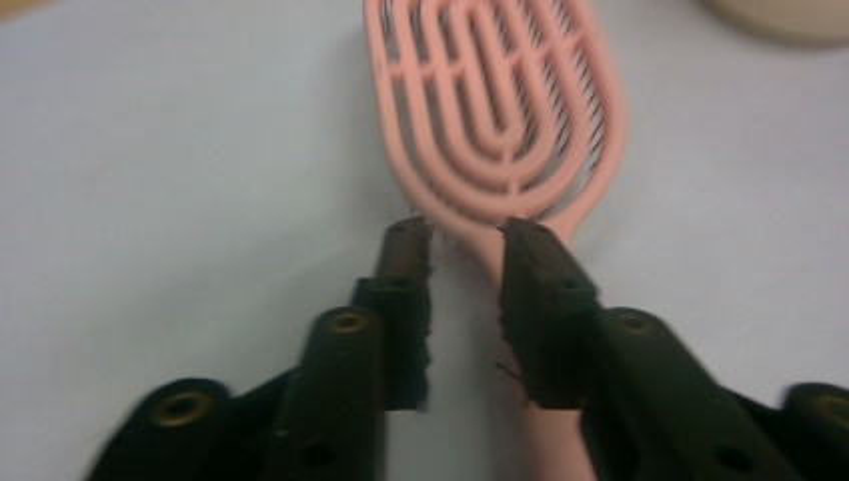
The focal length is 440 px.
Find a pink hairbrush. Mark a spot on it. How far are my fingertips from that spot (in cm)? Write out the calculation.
Where the fingertips would meet: at (461, 269), depth: about 11.4 cm
Pink hairbrush: at (499, 97), depth: about 13.3 cm
Forward = object depth - fingertip depth = 13.3 - 11.4 = 1.9 cm
Right of the fingertips: about 1.3 cm
Down from the fingertips: about -5.2 cm
Total distance = sqrt(forward^2 + right^2 + down^2) = sqrt(1.9^2 + 1.3^2 + (-5.2)^2) = 5.7 cm
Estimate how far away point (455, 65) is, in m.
0.14
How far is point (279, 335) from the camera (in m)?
0.15
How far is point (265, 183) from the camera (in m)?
0.17
